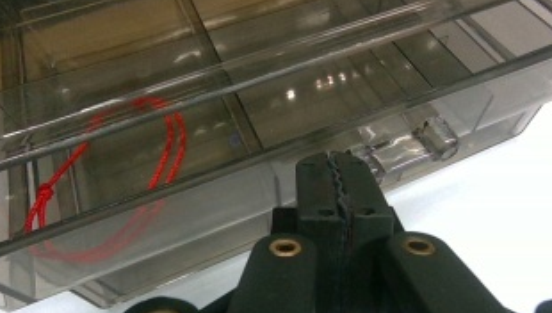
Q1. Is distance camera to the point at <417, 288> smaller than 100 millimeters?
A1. Yep.

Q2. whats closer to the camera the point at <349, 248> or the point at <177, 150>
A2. The point at <349, 248> is in front.

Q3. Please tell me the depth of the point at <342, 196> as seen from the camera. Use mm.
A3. Roughly 84 millimeters from the viewpoint.

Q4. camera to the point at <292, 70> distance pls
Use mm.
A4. The point at <292, 70> sits about 110 millimeters away.

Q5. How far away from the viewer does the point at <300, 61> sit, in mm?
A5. Its depth is about 111 millimeters.

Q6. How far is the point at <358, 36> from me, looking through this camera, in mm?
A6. Its depth is about 118 millimeters.

